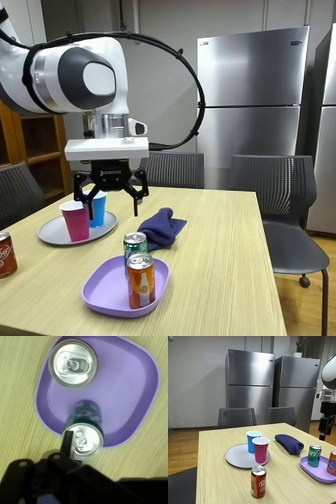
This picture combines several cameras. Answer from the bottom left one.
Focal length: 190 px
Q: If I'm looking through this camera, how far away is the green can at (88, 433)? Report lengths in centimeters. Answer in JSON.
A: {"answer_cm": 24.2}
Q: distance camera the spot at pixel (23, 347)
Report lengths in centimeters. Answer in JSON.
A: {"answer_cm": 30.8}
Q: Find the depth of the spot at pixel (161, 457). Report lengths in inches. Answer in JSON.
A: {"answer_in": 14.9}
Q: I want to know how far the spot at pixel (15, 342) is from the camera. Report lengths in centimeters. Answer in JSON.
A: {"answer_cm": 30.5}
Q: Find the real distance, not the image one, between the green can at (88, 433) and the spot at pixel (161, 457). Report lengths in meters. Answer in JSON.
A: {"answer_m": 0.211}
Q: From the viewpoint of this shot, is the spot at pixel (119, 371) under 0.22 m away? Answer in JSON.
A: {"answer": false}
